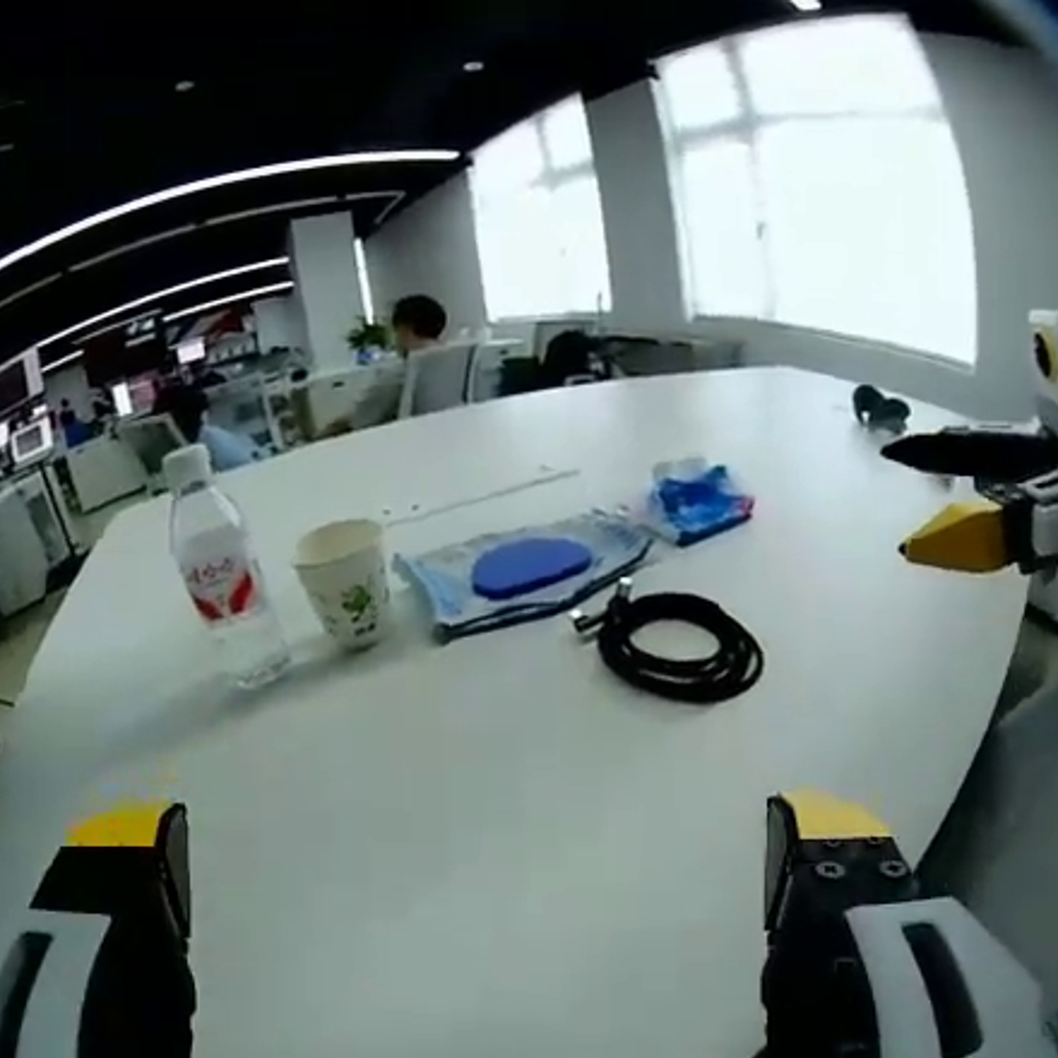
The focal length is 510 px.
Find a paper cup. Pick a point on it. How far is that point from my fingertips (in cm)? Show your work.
Where the fingertips would meet: pixel (450, 789), depth ≈ 12.4 cm
Paper cup: pixel (340, 563), depth ≈ 33.6 cm
Ahead = object depth - fingertip depth = 33.6 - 12.4 = 21.2 cm
Right of the fingertips ≈ -7.9 cm
Down from the fingertips ≈ -7.0 cm
Straight-line distance = √(ahead² + right² + down²) = √(21.2² + (-7.9)² + (-7.0)²) = 23.7 cm
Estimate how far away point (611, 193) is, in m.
2.419
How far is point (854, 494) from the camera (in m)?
0.512
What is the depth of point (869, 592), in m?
0.339
